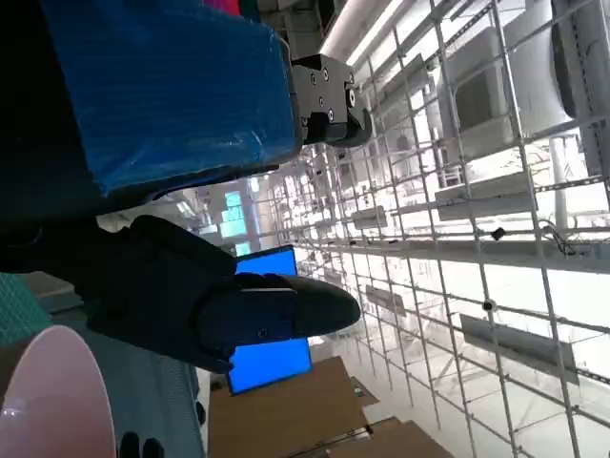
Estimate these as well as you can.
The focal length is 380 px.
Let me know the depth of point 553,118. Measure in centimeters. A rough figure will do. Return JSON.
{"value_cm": 216}
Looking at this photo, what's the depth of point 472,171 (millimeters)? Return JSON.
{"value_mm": 2832}
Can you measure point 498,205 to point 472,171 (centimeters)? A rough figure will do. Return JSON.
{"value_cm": 35}
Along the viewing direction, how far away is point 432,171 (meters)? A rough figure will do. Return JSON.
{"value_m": 3.17}
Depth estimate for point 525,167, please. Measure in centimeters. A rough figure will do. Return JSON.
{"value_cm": 236}
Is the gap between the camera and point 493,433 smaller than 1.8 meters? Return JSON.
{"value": false}
